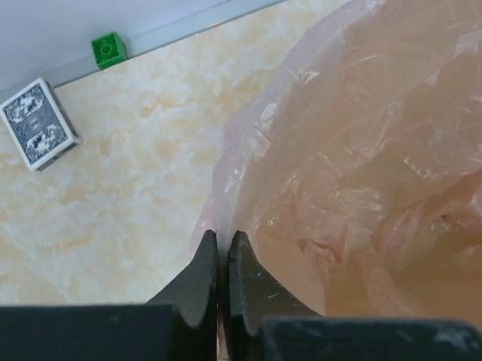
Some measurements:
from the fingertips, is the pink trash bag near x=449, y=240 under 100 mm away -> No.
